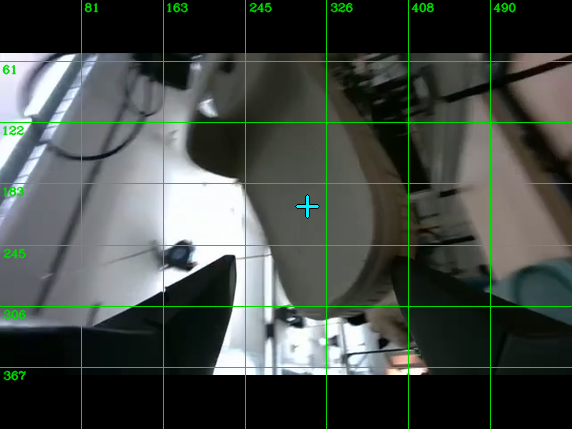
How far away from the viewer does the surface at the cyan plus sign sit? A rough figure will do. 15 cm.
